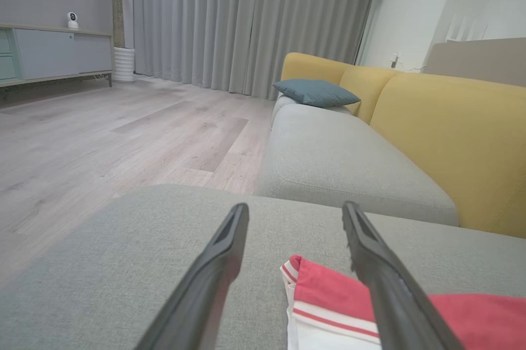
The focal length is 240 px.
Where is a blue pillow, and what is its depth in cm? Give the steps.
Location: (317, 93)
Edges: (279, 91), (355, 95)
Size in pixels = √((355 − 279)² + (95 − 91)²) = 76 px
True size ≈ 54.7 cm
Distance = focal length × true size ÷ size in pixels = 240 × 54.7 ÷ 76 = 172.7 cm
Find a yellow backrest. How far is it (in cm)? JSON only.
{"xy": [508, 142], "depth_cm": 60.1}
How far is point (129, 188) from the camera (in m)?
0.989
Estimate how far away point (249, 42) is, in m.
3.255
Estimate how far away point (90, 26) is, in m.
2.369
